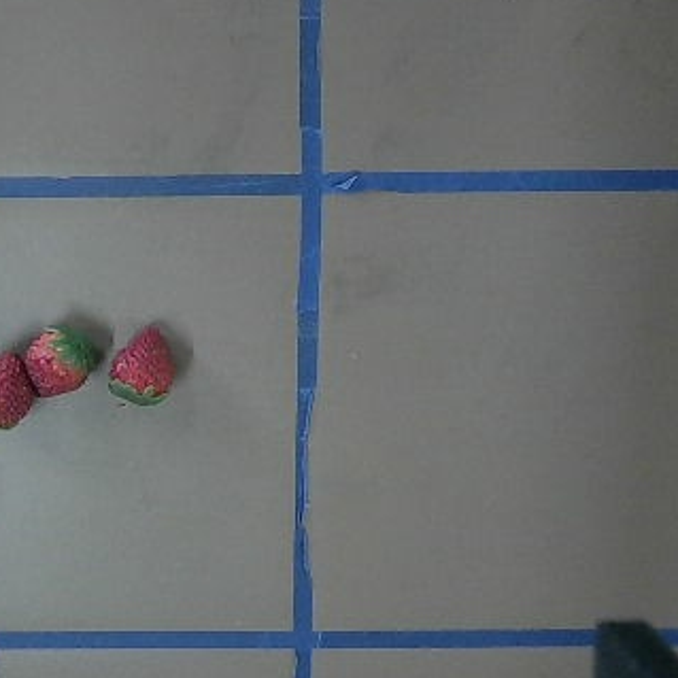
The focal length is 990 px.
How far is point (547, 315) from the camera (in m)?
0.483
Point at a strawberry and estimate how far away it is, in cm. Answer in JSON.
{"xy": [141, 370], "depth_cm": 46.0}
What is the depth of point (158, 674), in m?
0.519
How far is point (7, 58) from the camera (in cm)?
46.1
